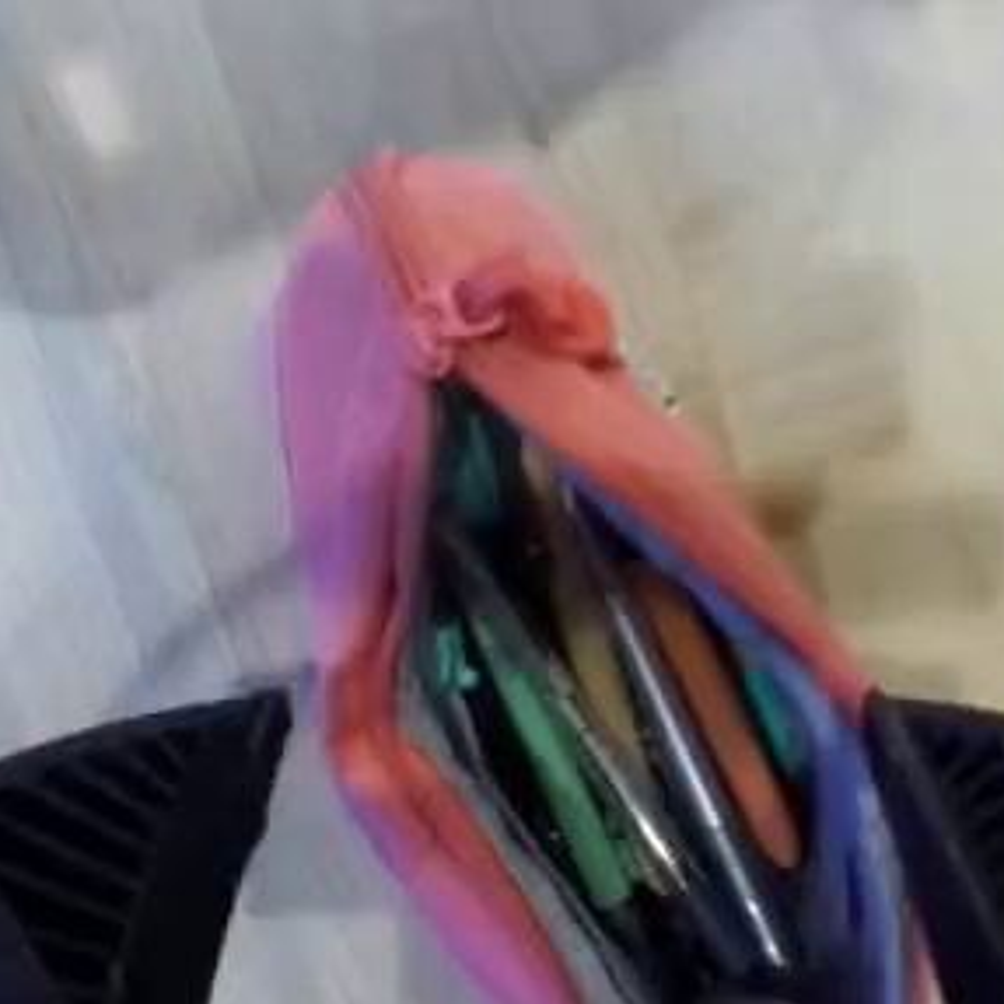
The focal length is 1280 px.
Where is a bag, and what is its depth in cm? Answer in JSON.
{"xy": [446, 313], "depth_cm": 21.9}
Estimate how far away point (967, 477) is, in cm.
32.6
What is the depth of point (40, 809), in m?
0.148
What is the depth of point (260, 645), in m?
0.328
